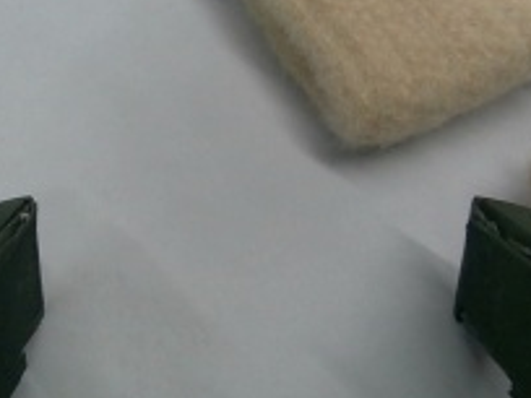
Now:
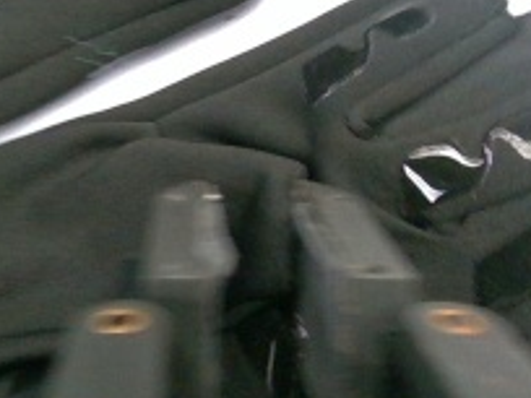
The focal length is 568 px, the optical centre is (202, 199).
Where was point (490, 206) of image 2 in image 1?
out of view
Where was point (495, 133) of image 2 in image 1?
out of view
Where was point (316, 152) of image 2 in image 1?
out of view
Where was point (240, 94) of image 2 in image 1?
out of view
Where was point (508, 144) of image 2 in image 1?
out of view
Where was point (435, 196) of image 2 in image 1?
out of view
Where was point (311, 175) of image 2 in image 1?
out of view
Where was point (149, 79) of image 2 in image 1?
out of view
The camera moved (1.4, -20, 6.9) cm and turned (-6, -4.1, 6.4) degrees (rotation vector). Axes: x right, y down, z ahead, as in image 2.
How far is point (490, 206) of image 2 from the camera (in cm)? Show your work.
Same point in image 1: out of view, so can't triangulate
Depth: about 9.9 cm
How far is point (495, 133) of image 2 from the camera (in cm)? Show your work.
Same point in image 1: out of view, so can't triangulate
Depth: about 10.2 cm
